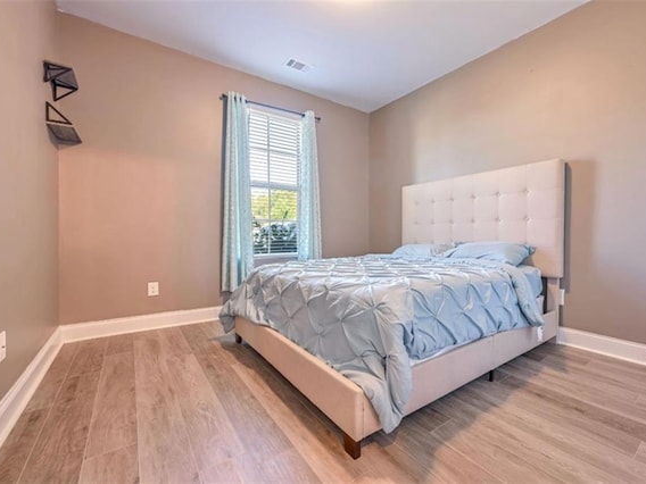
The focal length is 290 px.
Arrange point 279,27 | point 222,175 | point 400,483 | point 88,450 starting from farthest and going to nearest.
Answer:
point 222,175
point 279,27
point 88,450
point 400,483

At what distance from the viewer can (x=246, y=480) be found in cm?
109

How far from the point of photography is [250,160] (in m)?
3.37

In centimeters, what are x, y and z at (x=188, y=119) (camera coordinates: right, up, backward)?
(-136, 124, -305)

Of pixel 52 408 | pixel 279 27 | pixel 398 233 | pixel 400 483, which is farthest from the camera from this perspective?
pixel 398 233

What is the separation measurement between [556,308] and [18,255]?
3630 mm

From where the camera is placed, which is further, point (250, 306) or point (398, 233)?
point (398, 233)

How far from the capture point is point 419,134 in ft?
11.8

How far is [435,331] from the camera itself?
1.39 metres

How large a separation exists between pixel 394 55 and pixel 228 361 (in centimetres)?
318

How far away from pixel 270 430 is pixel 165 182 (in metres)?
2.50

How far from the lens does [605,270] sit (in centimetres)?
213

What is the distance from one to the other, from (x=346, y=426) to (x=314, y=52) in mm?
3160

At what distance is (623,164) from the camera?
2.04 metres

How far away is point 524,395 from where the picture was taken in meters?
1.59

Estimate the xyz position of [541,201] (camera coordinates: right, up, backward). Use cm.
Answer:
(183, 34, -237)

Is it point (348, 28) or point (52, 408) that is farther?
point (348, 28)

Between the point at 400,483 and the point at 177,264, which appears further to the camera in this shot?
the point at 177,264

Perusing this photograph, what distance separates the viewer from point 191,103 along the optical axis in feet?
10.1

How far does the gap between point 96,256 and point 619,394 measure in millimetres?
3849

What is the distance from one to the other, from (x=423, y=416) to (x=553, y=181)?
211 centimetres

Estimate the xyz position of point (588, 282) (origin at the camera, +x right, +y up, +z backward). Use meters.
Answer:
(2.09, -0.32, -2.23)

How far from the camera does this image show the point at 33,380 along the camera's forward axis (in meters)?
1.76
